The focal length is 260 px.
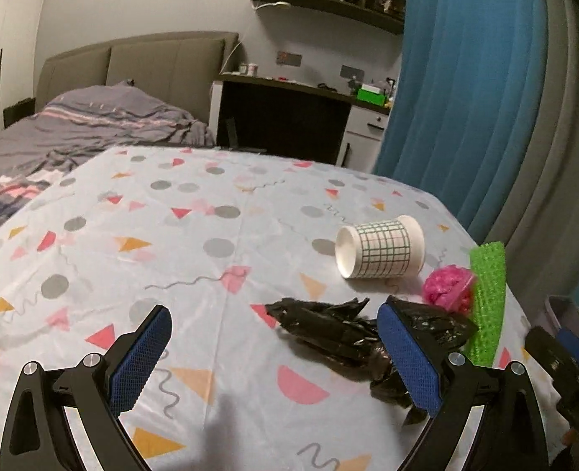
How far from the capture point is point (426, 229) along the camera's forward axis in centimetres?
39.9

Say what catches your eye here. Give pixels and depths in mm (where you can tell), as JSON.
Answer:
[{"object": "checked paper cup", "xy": [381, 251], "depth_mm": 226}, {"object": "desk", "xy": [290, 107], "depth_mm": 1327}, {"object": "patterned cloth", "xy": [202, 263], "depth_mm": 229}, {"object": "crumpled black plastic bag", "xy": [332, 334], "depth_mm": 161}, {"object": "green foam net sleeve", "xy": [486, 300]}, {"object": "grey-purple bin", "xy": [571, 316]}]

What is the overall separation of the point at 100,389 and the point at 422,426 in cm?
19.9

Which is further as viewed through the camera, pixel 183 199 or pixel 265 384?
pixel 183 199

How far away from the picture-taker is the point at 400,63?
1448 millimetres

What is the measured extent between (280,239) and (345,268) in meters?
0.080

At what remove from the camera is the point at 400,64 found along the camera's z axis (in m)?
1.454

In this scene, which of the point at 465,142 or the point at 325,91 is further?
the point at 325,91

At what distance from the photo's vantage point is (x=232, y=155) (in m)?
0.486

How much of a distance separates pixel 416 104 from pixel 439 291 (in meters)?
1.050

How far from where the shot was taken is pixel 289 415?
0.434 ft

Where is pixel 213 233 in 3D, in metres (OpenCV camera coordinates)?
(-0.083, -0.002, 0.271)

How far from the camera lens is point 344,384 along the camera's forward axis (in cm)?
15.8

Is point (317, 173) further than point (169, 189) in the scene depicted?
Yes

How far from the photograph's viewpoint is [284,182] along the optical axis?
0.419m

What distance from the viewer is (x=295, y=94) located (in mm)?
1262

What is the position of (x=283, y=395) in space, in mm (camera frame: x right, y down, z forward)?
(-3, 105, 144)

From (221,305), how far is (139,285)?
0.075 metres
